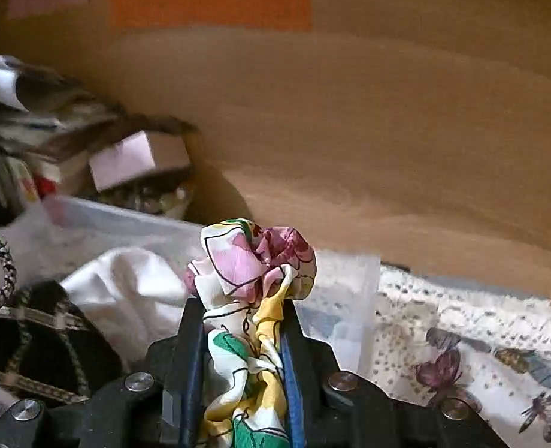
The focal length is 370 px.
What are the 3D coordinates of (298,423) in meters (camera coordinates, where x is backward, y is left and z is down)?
(-0.072, -0.006, 0.043)

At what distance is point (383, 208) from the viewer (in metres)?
0.349

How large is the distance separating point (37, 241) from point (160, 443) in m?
0.278

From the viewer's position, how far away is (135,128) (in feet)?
1.039

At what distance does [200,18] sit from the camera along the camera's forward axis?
0.986 ft

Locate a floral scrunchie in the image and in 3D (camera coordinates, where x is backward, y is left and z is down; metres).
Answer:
[252,352], at (-0.099, 0.006, 0.036)

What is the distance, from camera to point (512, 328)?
0.251 metres

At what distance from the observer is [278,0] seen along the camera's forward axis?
277 millimetres

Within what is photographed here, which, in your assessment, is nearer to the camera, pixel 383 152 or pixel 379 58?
pixel 379 58

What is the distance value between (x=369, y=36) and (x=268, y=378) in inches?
11.06

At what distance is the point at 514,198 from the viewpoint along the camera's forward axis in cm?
30.1

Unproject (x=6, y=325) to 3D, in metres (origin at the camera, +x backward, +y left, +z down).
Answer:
(-0.179, 0.165, 0.065)

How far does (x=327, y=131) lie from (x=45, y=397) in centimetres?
30.1

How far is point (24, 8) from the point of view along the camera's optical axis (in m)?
0.325

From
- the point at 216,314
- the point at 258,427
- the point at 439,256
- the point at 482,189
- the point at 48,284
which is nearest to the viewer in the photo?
the point at 258,427

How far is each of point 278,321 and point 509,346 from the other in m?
0.241

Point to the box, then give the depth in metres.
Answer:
(342, 304), 0.282 metres

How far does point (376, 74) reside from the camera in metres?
0.289

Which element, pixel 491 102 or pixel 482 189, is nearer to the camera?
pixel 491 102
